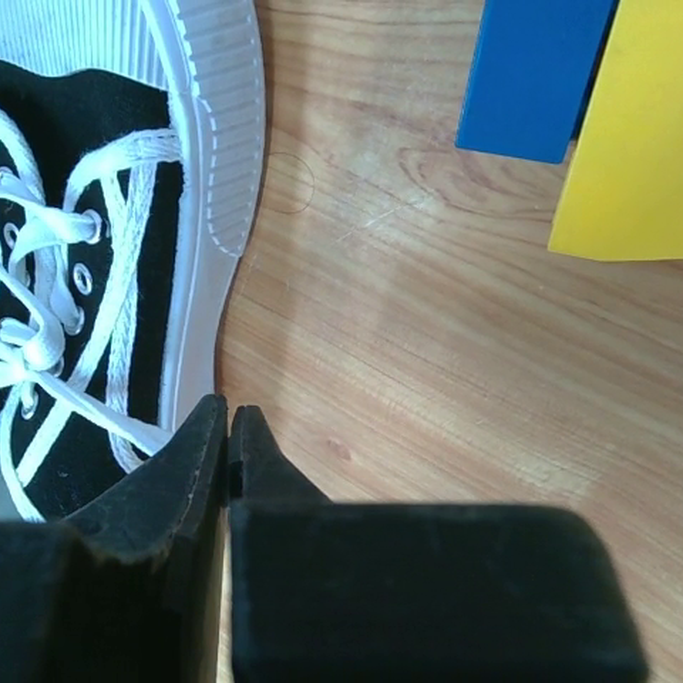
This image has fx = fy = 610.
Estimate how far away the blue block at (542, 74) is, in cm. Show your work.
True size ≈ 2.0 cm
Endpoints: (473, 60), (591, 85)
Size in the image = √((591 − 473)² + (85 − 60)²) = 121 px
Depth = focal length × true size / size in the image = 610 × 2.0 / 121 = 10.1 cm
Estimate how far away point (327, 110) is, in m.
0.160
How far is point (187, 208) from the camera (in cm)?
17.0
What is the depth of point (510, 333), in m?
0.157
